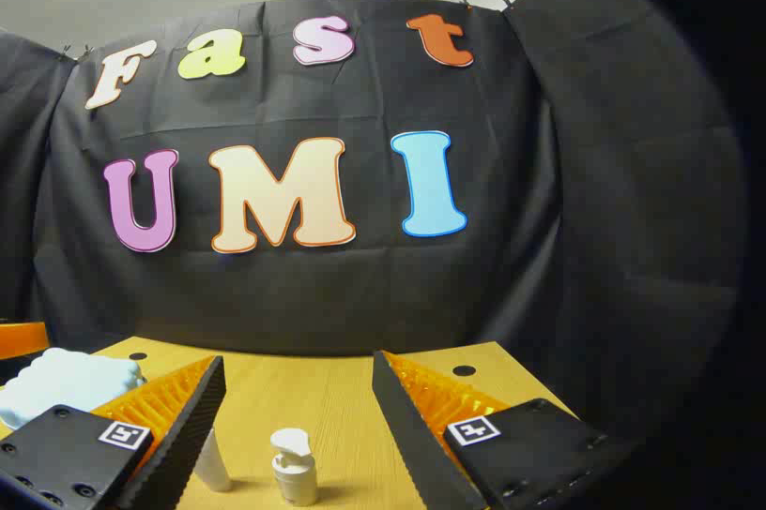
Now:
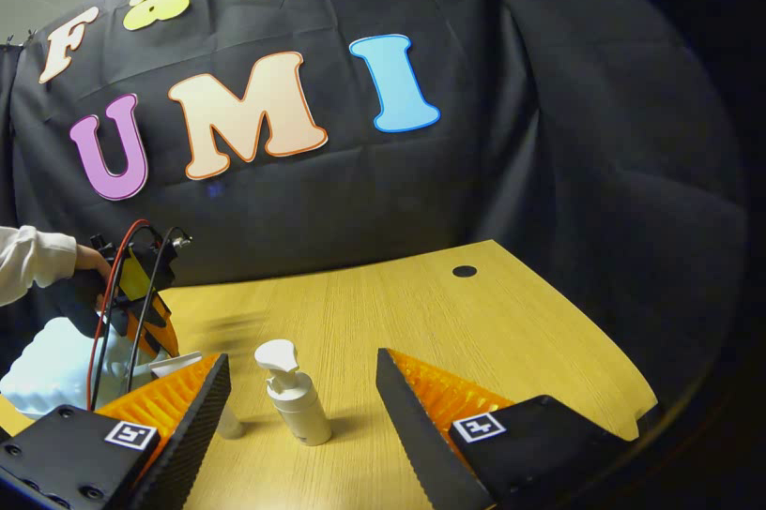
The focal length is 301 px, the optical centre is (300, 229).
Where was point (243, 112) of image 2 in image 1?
[278, 194]
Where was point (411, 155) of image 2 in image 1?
[431, 259]
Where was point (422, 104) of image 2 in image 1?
[451, 210]
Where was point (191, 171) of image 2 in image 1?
[218, 243]
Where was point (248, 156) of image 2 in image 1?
[275, 239]
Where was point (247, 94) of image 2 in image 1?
[285, 176]
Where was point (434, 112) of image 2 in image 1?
[460, 219]
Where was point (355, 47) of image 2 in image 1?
[396, 141]
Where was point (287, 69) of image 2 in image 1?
[328, 157]
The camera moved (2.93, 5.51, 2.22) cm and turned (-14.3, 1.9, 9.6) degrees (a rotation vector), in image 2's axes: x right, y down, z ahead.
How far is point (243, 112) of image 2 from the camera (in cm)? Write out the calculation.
Match in image 1: (278, 194)
Lens distortion: too large to triangulate
Estimated depth ≈ 66.6 cm
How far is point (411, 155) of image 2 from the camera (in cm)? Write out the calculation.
Match in image 1: (431, 259)
Lens distortion: too large to triangulate
Estimated depth ≈ 66.3 cm
